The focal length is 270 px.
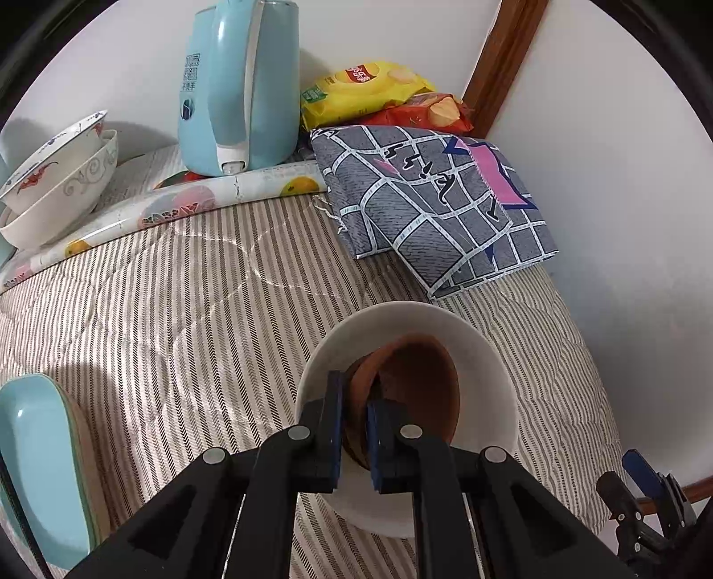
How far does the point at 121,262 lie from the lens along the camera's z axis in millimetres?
182

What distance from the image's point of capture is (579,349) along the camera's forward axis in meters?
0.25

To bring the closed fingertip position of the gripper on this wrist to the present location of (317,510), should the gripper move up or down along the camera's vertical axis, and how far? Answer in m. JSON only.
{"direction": "down", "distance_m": 0.088}

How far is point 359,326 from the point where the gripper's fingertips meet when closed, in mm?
28

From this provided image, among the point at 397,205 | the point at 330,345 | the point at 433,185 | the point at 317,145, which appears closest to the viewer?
the point at 330,345

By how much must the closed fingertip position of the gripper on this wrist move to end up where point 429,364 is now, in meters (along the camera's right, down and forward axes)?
(0.040, -0.007, 0.004)

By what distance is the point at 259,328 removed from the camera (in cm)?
18.5

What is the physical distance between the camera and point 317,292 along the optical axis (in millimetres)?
210

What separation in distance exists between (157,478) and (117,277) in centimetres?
16.9

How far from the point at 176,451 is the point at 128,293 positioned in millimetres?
134

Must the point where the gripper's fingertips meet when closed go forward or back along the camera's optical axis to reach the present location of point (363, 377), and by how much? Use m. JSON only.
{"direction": "back", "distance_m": 0.025}

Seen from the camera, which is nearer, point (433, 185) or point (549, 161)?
point (433, 185)

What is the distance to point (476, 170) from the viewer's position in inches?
10.09

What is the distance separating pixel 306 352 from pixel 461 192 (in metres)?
0.23

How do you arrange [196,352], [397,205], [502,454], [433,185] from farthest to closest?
1. [433,185]
2. [397,205]
3. [196,352]
4. [502,454]

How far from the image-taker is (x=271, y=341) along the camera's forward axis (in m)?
0.18

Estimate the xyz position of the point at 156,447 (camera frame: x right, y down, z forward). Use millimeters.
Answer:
(-128, 90, 128)

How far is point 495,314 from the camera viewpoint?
24.1cm

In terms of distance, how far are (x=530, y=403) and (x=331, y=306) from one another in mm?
198

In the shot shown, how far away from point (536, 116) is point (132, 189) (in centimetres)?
62.6

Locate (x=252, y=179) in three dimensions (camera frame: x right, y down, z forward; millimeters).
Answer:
(-92, -121, 221)

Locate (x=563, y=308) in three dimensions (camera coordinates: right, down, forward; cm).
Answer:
(27.1, -0.1, 27.5)

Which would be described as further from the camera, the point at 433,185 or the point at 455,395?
the point at 433,185

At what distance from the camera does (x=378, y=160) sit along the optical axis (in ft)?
0.72

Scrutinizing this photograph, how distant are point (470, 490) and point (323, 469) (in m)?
0.04

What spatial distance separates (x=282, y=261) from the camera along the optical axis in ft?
0.71
